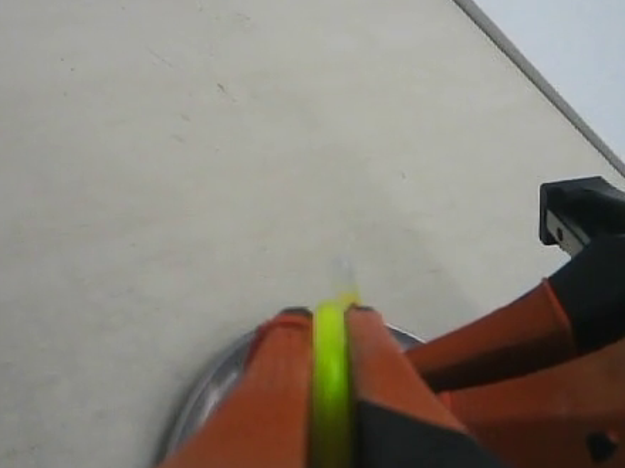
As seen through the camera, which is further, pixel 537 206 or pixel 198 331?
pixel 537 206

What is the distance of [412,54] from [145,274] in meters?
0.48

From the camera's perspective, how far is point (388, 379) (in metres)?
0.09

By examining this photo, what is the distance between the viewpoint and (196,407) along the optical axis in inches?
16.30

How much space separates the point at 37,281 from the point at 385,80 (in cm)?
44.9

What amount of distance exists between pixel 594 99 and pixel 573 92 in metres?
0.04

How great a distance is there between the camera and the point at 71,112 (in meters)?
0.52

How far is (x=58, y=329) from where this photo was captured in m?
0.42

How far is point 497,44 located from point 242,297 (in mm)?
634

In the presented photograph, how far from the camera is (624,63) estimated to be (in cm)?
107.1

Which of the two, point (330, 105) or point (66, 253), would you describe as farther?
point (330, 105)

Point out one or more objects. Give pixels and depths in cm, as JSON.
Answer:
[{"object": "thin flexible stick", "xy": [331, 413], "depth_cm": 10.1}, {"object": "plate", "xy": [198, 404], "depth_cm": 41.6}, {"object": "beige table", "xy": [122, 142], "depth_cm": 52.9}]

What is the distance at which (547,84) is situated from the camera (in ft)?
2.99

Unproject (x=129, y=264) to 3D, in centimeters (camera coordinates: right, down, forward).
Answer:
(-12.0, 2.0, 46.7)

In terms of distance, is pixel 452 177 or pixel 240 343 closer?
pixel 240 343

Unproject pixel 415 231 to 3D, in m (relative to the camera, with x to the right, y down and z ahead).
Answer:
(0.091, -0.002, 0.617)

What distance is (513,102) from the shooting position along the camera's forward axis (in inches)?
33.48

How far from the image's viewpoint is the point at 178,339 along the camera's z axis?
45.0 centimetres
